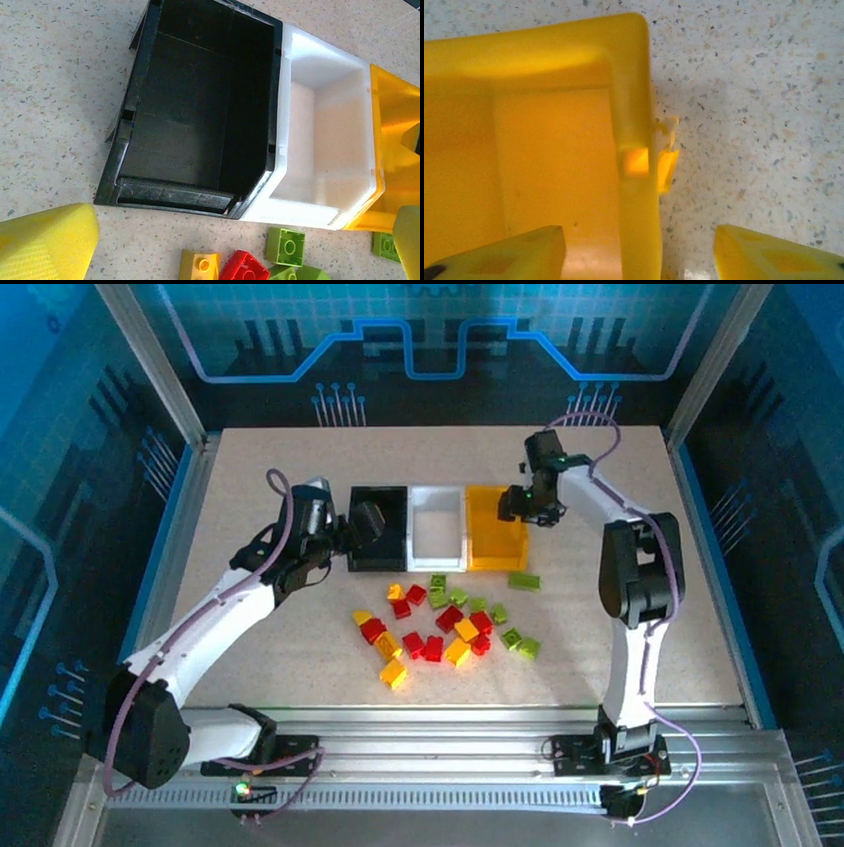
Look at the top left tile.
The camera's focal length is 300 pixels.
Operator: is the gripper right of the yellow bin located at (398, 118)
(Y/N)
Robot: N
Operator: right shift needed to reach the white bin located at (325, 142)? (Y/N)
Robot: Y
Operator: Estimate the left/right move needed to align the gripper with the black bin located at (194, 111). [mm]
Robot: Left: 50 mm
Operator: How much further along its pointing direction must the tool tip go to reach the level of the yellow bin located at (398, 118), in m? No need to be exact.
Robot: 0.29 m
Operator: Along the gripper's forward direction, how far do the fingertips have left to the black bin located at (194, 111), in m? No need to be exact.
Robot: 0.20 m
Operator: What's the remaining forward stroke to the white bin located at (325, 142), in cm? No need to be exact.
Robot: 23 cm
